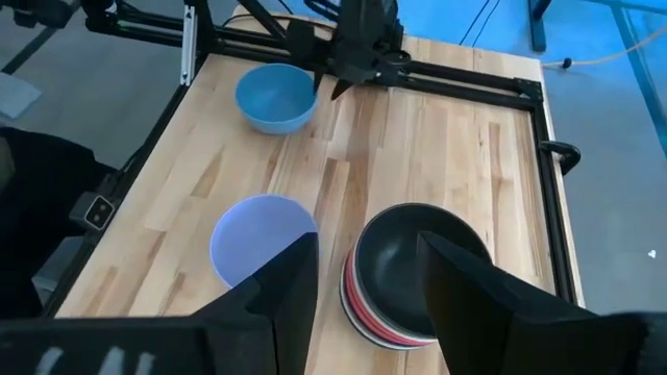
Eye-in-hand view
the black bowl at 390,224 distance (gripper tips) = 31.5 centimeters
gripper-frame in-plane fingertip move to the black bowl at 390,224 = 5.2 centimeters to the right, 13.2 centimeters down
